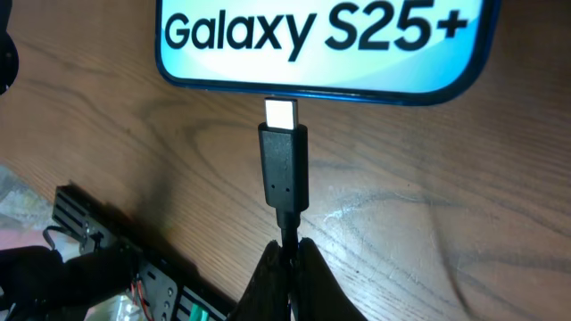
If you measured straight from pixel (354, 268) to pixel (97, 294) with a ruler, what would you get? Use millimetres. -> 284 mm
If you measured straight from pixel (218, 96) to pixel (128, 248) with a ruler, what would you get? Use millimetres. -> 230 mm
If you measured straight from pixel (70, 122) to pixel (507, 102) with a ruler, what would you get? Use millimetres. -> 590 mm
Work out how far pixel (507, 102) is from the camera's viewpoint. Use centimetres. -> 21.0 cm
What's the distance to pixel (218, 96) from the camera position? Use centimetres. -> 33.2 cm
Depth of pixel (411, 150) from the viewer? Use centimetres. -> 24.2 cm
